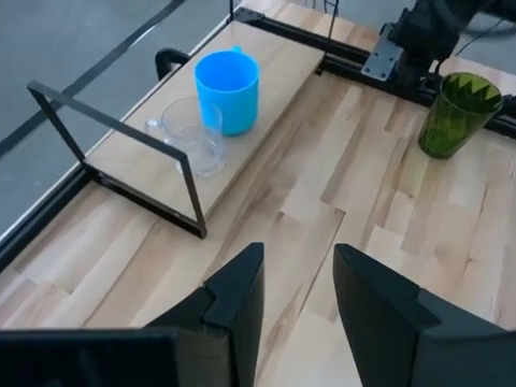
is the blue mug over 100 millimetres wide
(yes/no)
no
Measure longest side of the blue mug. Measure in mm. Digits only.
128
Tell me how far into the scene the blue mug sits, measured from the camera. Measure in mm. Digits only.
551
